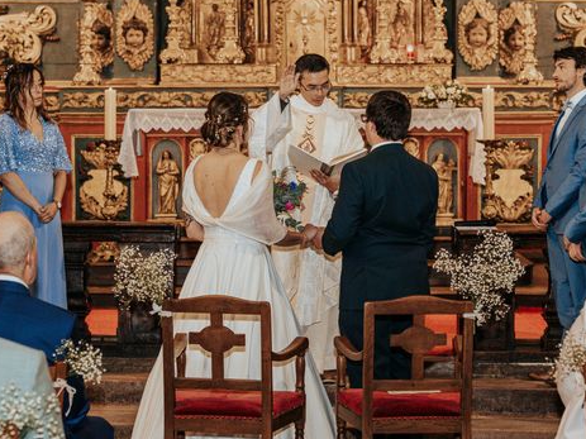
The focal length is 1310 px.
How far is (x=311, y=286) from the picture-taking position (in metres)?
7.43

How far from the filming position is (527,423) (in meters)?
6.95

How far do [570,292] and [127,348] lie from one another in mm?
2527

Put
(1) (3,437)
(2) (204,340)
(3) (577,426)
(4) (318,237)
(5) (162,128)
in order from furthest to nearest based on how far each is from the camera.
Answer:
1. (5) (162,128)
2. (4) (318,237)
3. (2) (204,340)
4. (3) (577,426)
5. (1) (3,437)

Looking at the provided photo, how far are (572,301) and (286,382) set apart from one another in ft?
5.34

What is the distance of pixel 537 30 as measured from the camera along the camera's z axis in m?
11.2

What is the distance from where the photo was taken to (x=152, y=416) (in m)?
6.16

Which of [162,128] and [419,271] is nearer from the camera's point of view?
[419,271]

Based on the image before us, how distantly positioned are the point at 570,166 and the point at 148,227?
2400 mm

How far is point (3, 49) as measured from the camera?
36.8ft

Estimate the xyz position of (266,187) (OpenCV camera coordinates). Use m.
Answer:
(-0.12, -0.14, 5.99)

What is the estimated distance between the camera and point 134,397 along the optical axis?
287 inches

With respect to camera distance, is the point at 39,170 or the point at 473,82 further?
the point at 473,82

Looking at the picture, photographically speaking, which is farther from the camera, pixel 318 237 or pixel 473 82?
pixel 473 82

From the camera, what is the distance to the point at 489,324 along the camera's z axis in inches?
293

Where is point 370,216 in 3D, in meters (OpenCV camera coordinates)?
(0.36, -0.01, 6.07)

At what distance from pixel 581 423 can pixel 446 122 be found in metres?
5.45

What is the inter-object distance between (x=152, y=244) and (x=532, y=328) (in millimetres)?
2869

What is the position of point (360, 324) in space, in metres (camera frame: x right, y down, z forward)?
(0.31, 0.49, 6.14)

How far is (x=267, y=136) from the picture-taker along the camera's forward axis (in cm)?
722

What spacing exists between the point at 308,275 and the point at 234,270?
1368 mm

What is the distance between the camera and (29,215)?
22.5 ft

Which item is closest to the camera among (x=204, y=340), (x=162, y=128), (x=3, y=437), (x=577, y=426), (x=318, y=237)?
(x=3, y=437)
